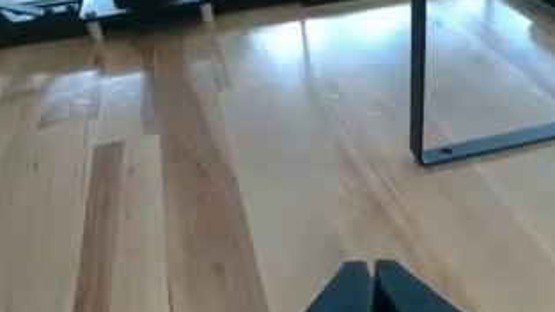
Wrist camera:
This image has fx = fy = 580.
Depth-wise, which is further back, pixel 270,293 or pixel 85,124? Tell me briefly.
Pixel 85,124, it's more distant.
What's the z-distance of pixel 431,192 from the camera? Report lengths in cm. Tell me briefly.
The camera is 31.7 centimeters from pixel 431,192.
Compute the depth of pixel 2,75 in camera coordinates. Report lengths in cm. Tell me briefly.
About 52.6 centimeters from the camera.
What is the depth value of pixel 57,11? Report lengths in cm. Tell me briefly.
That's 58.5 centimeters.
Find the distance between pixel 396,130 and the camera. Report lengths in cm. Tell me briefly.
About 37.6 centimeters.
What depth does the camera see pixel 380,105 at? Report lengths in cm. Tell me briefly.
Somewhere near 40.6 centimeters.
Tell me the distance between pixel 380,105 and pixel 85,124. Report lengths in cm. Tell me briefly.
Around 21.4 centimeters, point to point.
